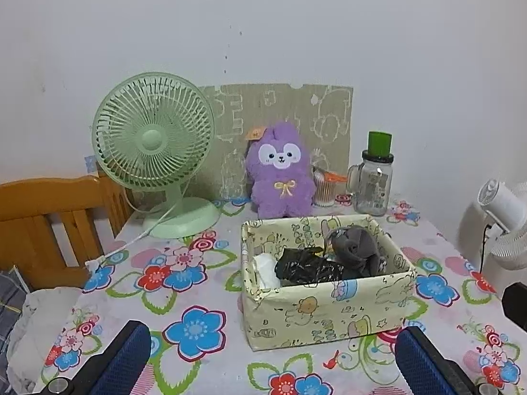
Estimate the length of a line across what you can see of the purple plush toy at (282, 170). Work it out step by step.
Real size ~ 13.1 cm
Endpoints: (250, 176), (309, 166)
Size in pixels = sqrt((309 - 250)**2 + (176 - 166)**2) = 60 px
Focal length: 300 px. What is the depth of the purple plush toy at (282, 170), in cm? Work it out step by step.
Depth = focal length * real size / size in pixels = 300 * 13.1 / 60 = 65.5 cm
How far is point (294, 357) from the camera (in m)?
0.326
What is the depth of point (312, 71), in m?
0.599
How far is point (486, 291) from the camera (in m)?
0.402
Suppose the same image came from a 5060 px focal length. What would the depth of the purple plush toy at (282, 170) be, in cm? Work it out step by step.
Depth = focal length * real size / size in pixels = 5060 * 13.1 / 60 = 1104.8 cm
